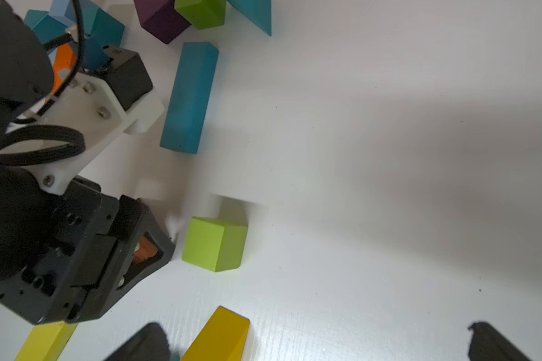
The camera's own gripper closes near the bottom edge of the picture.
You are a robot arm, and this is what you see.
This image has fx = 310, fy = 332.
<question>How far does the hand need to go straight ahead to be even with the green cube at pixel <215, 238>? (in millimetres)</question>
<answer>~105 millimetres</answer>
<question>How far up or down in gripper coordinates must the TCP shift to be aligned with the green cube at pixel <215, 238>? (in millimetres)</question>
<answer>45 millimetres down</answer>
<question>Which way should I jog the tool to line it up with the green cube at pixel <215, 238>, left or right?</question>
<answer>left</answer>
